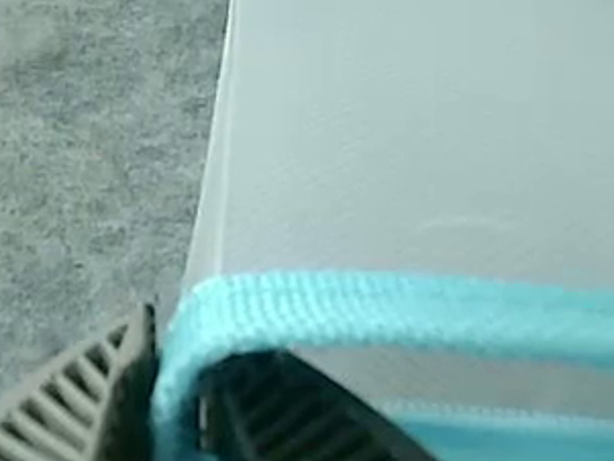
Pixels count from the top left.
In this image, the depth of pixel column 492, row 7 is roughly 21.6cm.
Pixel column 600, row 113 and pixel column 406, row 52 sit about 4.4cm from each other.
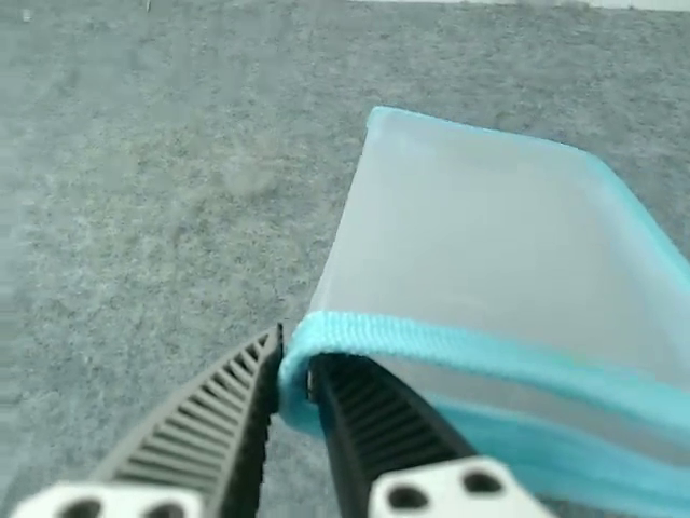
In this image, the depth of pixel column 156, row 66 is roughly 30.7cm.
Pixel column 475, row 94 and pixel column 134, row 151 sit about 19.5cm from each other.
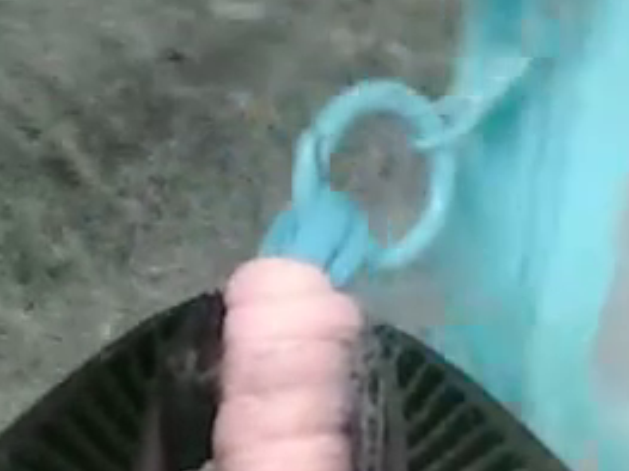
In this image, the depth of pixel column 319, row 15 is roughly 25.0cm.
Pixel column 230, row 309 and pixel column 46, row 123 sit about 11.5cm from each other.
